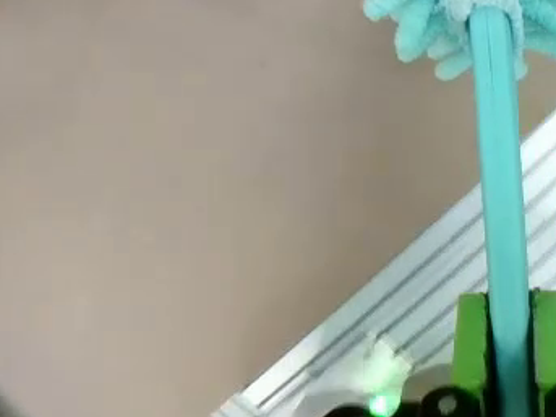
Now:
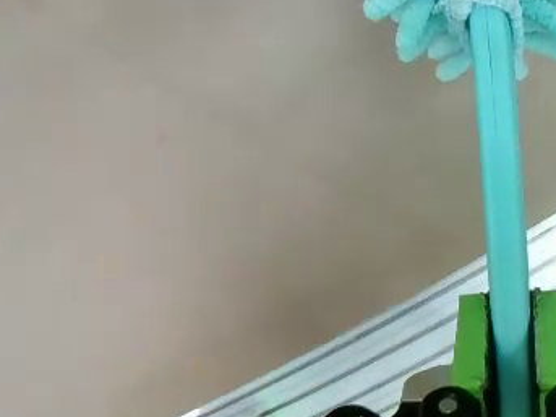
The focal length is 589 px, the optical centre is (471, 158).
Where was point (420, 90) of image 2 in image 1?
out of view
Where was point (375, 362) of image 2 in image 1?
[471, 261]
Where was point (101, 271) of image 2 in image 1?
[217, 202]
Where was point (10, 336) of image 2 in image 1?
[133, 296]
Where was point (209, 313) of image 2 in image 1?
[323, 216]
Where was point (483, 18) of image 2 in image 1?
moved
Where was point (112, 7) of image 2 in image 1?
out of view
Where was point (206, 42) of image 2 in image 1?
out of view
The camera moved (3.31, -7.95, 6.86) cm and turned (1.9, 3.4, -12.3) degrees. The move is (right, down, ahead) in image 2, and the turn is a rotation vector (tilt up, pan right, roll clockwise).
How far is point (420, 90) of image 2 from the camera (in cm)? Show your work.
In image 1: out of view, so can't triangulate
Depth by eye ≈ 37.5 cm
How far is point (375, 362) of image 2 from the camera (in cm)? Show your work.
In image 1: (471, 261)
Lens distortion: too large to triangulate
Depth by eye ≈ 57.3 cm
